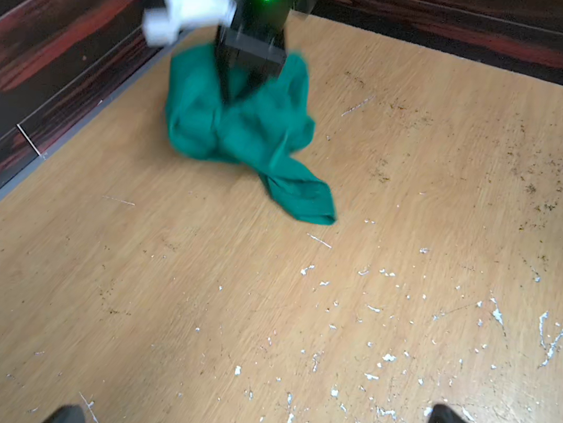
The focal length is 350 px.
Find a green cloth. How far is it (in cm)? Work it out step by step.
Pixel: (253, 131)
Edges: (179, 152), (314, 125)
Span in the image = √((314 - 179)² + (152 - 125)²) = 138 px
Physical span ≈ 17.0 cm
Depth = focal length · physical span / span in the image = 350 · 17.0 / 138 = 43.1 cm
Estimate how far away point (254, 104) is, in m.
0.39
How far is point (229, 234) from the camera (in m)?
0.42
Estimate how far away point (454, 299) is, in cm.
35.8
